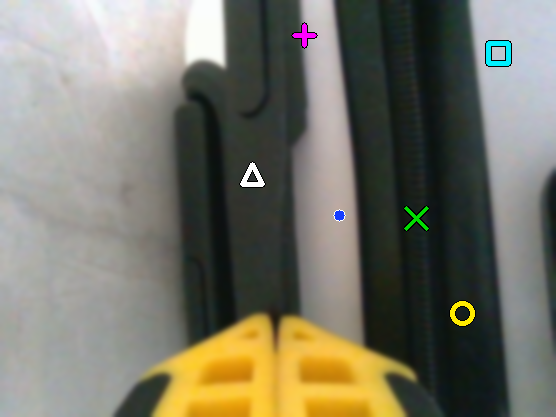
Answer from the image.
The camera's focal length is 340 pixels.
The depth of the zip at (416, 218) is 88 mm.
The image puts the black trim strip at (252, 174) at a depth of 99 mm.
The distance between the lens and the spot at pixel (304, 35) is 100 mm.
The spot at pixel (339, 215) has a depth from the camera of 97 mm.
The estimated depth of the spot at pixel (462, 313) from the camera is 85 mm.
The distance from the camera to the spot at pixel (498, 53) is 78 mm.
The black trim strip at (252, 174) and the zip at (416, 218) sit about 46 mm from each other.
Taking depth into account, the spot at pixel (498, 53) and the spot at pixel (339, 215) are 54 mm apart.
